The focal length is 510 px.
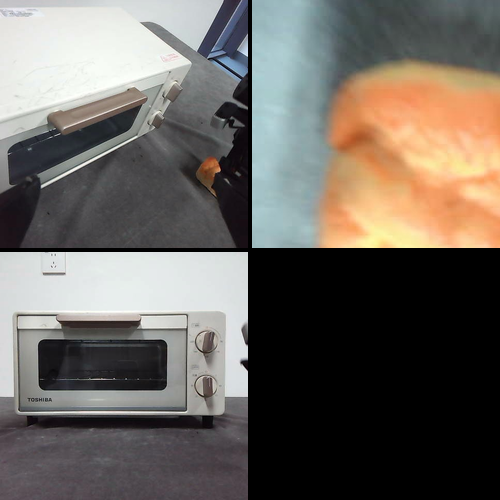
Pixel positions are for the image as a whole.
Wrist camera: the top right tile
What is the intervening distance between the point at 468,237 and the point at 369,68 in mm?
58

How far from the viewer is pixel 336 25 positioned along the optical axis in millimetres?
149

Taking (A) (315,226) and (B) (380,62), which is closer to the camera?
(B) (380,62)

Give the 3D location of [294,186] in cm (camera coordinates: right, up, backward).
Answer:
(-2.6, -2.0, -16.8)

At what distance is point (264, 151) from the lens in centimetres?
16.6

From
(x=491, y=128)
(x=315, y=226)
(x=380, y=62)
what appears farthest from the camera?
(x=315, y=226)

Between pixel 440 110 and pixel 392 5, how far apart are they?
0.134 feet

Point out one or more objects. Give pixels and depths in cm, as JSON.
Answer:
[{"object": "golden-orange bread", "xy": [434, 221], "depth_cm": 12.0}]

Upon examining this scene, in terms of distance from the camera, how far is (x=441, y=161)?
0.119 meters

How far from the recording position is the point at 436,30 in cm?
14.4

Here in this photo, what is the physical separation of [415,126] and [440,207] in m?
0.020

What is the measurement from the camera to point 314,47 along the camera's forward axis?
153mm

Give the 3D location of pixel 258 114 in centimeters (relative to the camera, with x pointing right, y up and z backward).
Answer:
(-3.6, 0.3, -16.2)

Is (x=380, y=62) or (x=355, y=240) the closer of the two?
(x=355, y=240)

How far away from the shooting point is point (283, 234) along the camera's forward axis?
0.571 ft

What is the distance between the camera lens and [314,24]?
15.1cm

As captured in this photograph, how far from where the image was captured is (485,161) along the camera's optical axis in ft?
0.384

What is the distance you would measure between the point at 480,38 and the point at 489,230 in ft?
0.177
